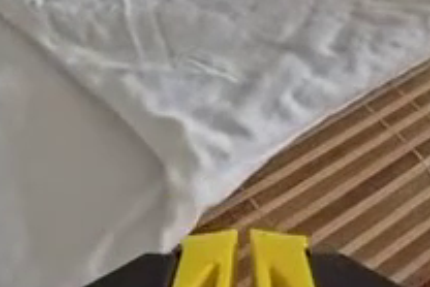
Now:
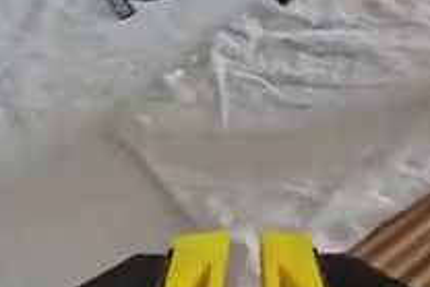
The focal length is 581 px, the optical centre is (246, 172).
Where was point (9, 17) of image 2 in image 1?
out of view
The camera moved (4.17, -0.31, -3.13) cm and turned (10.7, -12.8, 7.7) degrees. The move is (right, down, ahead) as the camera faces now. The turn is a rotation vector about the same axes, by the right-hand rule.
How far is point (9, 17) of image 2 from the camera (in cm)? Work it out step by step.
Same point in image 1: out of view, so can't triangulate
Estimated depth ~ 56.7 cm
